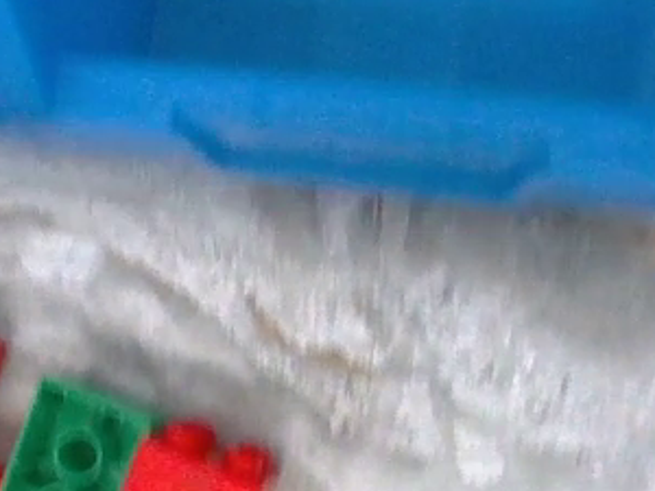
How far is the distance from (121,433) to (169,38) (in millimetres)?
106

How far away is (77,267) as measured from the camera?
0.233 metres

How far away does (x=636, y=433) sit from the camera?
215 millimetres

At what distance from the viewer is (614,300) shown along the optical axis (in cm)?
21.9

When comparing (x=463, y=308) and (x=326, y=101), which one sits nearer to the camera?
(x=326, y=101)

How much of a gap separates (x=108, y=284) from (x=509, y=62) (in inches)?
4.70

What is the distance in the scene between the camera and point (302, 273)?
227 mm

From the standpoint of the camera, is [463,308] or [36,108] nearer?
[36,108]

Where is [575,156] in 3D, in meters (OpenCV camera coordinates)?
(0.046, -0.016, 0.169)

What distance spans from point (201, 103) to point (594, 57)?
0.104 metres

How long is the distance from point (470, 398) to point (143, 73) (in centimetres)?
11.3

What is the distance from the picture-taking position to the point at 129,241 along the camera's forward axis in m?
0.233

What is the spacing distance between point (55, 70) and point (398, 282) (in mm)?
99

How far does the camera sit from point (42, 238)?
235mm

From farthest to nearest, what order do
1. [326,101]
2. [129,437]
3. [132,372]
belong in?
1. [132,372]
2. [129,437]
3. [326,101]

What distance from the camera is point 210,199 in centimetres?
23.2

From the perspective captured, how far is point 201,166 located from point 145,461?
8.2 centimetres

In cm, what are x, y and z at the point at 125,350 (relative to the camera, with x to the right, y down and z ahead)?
(-5.6, 2.9, 22.9)

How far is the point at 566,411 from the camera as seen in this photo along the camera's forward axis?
21.7cm

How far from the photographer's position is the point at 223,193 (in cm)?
23.2

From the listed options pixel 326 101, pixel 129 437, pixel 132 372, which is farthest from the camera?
pixel 132 372

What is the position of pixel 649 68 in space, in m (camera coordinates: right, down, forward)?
(0.075, -0.041, 0.216)

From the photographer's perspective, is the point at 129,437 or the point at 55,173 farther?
the point at 55,173
